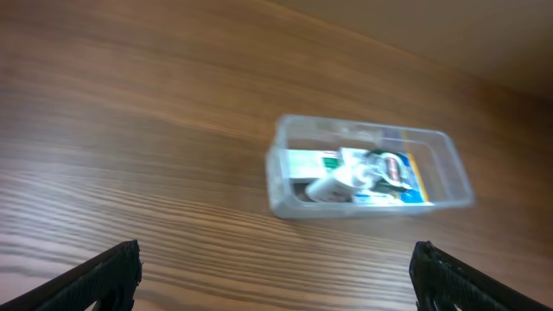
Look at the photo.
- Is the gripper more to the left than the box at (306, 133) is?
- yes
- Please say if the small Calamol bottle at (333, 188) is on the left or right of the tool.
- Going by the photo, right.
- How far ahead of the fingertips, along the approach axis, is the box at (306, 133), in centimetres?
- Around 32.7 cm to go.
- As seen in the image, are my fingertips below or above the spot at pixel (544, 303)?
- In the image, the fingertips are above the spot at pixel (544, 303).
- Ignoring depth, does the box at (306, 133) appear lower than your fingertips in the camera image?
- No.
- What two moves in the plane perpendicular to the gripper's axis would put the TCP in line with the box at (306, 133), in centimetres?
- Aligning the claw with the box at (306, 133) in gripper coordinates takes 4.4 cm to the right and 8.4 cm down.
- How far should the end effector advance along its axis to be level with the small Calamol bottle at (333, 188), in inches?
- 10.0 in or so.
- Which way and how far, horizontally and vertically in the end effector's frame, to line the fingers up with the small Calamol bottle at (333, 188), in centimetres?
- Go 7.6 cm to the right and 13.7 cm down.
